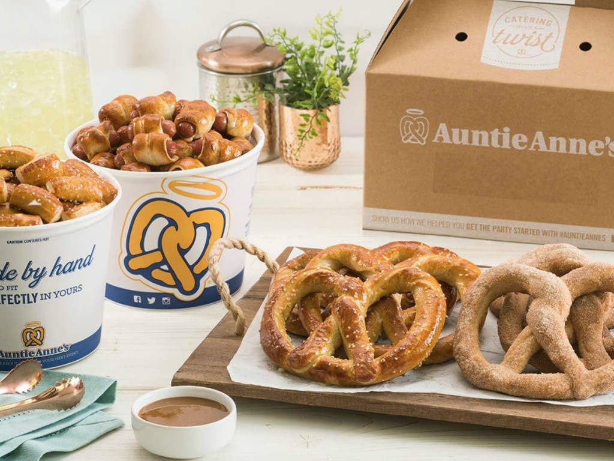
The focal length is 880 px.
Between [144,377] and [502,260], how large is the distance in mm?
627

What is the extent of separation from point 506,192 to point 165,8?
0.93 metres

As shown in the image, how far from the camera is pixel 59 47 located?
64.7 inches

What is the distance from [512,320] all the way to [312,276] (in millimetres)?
245

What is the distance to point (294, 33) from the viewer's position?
6.44ft

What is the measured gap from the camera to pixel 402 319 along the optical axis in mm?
1036

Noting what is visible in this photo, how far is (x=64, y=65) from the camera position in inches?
63.9

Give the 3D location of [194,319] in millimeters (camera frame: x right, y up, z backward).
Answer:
(-156, -123, -1220)

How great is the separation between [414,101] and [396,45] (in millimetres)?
98

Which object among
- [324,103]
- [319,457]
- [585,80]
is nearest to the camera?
[319,457]

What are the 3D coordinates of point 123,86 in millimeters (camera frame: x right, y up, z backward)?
(-427, 335, -2045)

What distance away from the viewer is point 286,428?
0.96 metres

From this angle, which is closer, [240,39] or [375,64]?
[375,64]

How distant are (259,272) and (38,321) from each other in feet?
1.41

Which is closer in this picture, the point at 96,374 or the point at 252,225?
the point at 96,374

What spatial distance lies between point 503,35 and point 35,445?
38.1 inches

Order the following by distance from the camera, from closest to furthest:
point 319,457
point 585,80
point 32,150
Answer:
point 319,457 < point 32,150 < point 585,80

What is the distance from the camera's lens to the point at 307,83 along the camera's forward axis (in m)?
1.77

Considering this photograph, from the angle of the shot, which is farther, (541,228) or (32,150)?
(541,228)

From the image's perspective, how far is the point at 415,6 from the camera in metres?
1.47

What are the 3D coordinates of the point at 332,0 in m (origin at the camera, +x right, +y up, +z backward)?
(0.06, 0.50, -1.92)

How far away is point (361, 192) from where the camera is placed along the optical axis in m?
1.72

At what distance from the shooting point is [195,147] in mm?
1189
